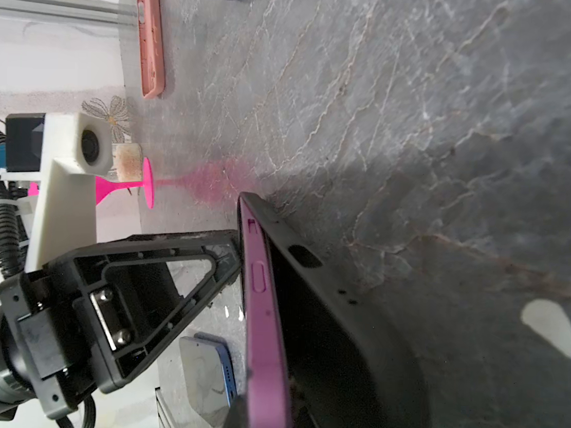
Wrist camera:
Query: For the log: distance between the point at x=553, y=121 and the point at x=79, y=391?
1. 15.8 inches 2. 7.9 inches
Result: 2. 7.9 inches
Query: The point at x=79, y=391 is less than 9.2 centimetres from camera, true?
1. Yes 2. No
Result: 2. No
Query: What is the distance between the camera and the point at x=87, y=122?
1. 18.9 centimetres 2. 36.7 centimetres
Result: 1. 18.9 centimetres
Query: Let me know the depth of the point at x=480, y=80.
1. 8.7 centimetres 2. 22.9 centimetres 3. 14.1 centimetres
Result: 1. 8.7 centimetres
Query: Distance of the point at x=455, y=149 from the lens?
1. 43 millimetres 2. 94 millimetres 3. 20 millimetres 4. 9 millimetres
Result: 2. 94 millimetres
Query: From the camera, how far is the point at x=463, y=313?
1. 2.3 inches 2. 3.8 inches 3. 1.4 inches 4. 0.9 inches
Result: 2. 3.8 inches
